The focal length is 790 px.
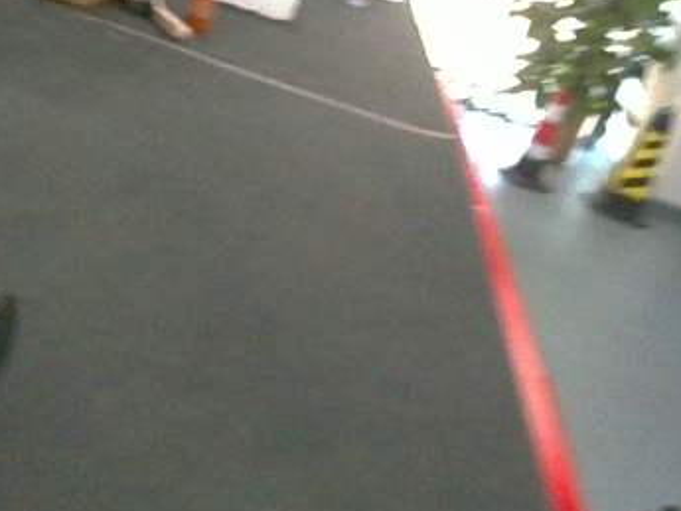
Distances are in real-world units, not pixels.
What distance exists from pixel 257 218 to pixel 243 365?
0.970 feet

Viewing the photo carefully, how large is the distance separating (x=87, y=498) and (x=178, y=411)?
0.108 metres

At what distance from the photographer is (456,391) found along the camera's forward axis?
0.708 meters

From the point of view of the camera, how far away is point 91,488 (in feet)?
1.472

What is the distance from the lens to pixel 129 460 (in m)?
0.480

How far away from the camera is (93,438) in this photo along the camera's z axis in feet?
1.594

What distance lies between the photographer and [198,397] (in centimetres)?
56.1

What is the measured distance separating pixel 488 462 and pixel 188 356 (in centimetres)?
25.8

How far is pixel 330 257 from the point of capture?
32.99 inches

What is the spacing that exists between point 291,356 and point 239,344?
0.044 meters

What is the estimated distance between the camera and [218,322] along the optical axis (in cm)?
66.0

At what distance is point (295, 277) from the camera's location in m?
0.776

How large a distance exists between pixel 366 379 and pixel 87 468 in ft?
0.867

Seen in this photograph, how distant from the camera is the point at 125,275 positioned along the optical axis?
2.243 ft

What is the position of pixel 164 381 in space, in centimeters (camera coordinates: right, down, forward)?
(-12.7, 9.1, 56.4)

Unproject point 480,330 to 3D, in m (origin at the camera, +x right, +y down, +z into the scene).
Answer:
(0.146, 0.078, 0.822)

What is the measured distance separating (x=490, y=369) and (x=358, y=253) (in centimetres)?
19.6

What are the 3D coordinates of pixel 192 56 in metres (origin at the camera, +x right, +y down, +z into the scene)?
(-0.273, -0.369, 1.447)
